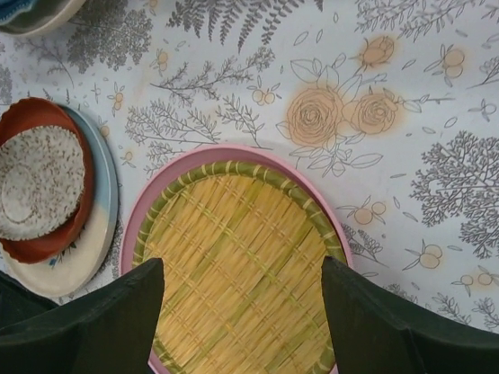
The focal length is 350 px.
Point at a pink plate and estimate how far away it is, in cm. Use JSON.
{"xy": [208, 155], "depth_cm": 25.7}
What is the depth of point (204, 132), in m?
0.291
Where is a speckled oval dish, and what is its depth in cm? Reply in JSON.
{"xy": [28, 189], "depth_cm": 37.9}
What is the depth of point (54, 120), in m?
0.358
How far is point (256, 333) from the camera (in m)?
0.254
